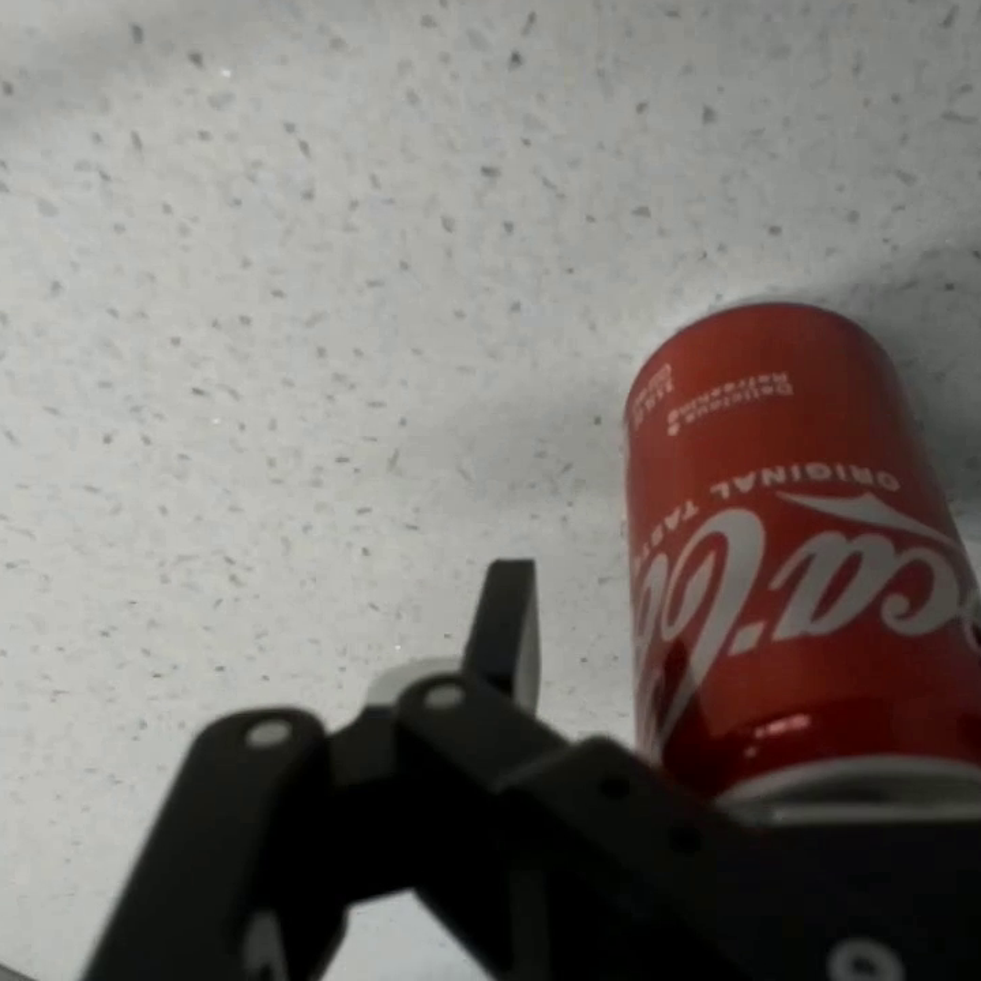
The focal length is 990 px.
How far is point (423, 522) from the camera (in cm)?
23.1
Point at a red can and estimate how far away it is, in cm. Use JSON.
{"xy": [799, 547], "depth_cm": 14.1}
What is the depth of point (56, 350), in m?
0.198
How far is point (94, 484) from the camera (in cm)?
22.1
